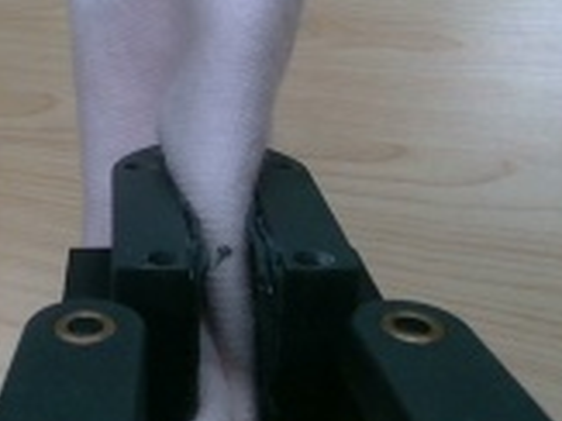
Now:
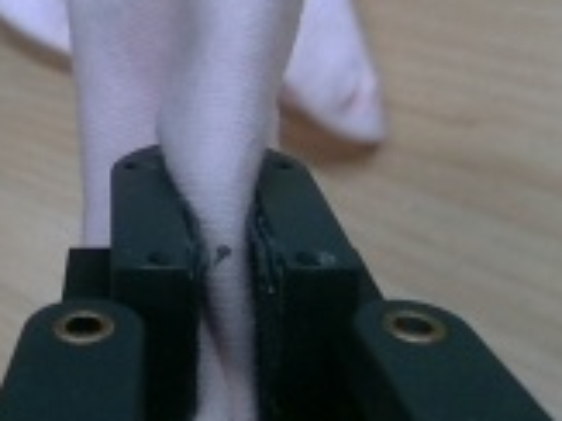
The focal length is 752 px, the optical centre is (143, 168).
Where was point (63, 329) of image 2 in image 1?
on the gripper
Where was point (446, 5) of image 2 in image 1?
[61, 206]
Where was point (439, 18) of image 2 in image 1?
[52, 222]
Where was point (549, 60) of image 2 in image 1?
hidden
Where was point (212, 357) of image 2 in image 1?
moved
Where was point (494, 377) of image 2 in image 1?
on the gripper
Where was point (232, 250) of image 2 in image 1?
moved
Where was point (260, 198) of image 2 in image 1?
on the gripper
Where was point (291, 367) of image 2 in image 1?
on the gripper
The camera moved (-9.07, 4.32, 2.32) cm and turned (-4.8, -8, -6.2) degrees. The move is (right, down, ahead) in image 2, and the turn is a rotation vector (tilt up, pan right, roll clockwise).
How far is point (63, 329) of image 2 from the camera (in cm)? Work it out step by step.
Match in image 1: it moves with the camera, so can't triangulate
Depth by eye: about 7.0 cm
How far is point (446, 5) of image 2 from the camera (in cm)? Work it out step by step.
Match in image 1: (61, 206)
Lens distortion: small
With the camera's turn undone = (61, 206) rotated by (4.8, 8, 6.2) degrees = (166, 140)
Parallax in x = 166 - 446 = -280 px
Pixels from centre = 166 - 143 = 23 px
Depth = (focal length * move right - pixels from centre * move ahead) / parallax = (752 * (-9.07) - 23 * 2.32) / (-280) = (-6820.64 - 53.36) / (-280) = -6874 / (-280) = 24.6 cm
